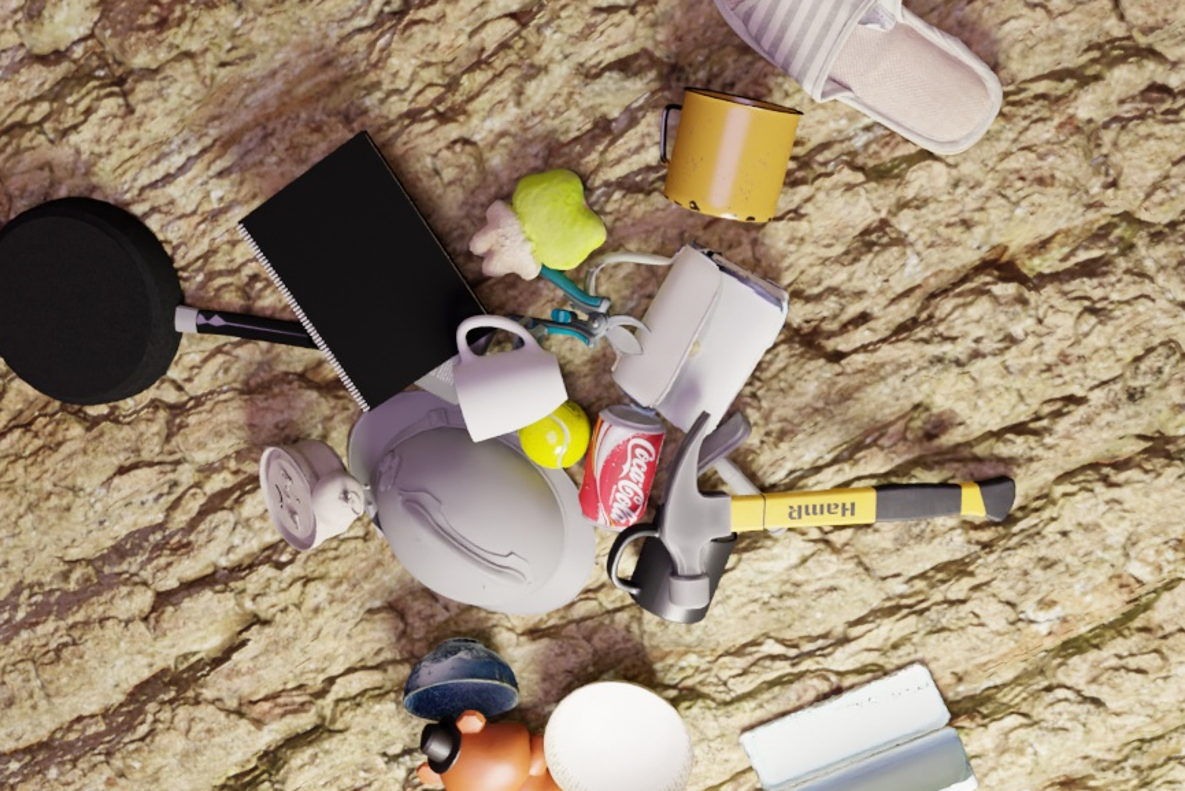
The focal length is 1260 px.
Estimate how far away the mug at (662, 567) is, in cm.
115.7
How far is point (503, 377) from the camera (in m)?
1.07
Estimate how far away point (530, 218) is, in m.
1.10
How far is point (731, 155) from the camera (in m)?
1.01
